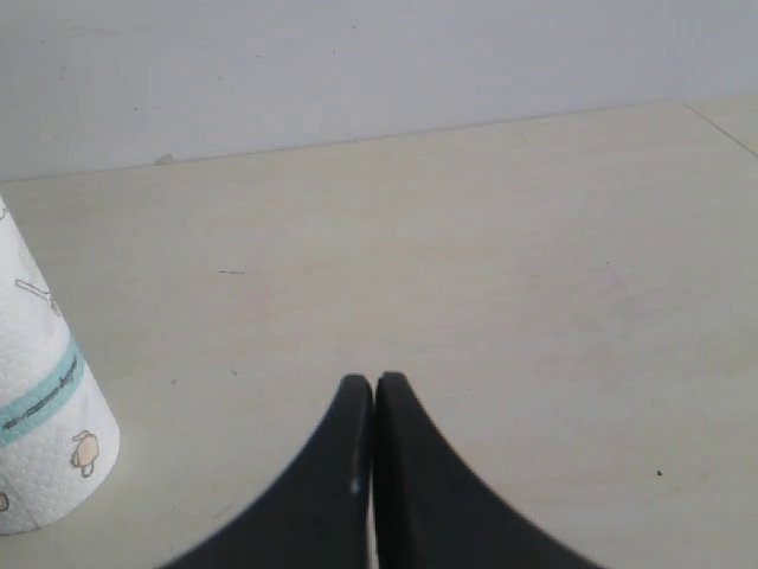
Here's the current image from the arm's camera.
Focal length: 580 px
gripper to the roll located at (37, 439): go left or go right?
Left.
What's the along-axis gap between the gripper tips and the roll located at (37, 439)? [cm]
Approximately 13.8 cm.
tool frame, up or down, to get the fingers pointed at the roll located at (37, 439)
Down.
